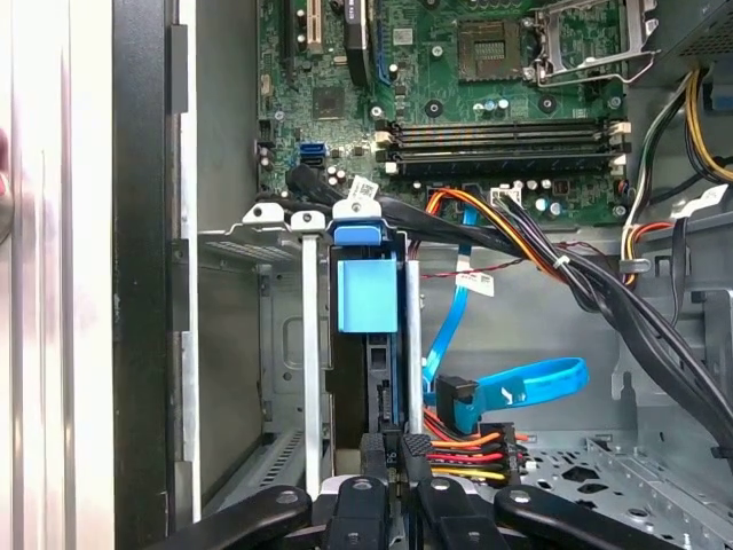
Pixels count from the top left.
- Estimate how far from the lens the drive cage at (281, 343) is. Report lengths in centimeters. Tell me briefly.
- 32.1 centimeters, roughly.
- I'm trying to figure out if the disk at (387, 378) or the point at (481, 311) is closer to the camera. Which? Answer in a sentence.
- That would be the disk at (387, 378).
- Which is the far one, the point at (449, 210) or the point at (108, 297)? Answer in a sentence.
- The point at (108, 297) is farther.
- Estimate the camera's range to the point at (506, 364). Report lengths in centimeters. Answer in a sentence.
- I'd estimate 31.5 centimeters.
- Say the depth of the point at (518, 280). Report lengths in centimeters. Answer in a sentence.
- The depth is 31.6 centimeters.
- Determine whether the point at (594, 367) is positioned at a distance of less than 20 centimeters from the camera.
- No
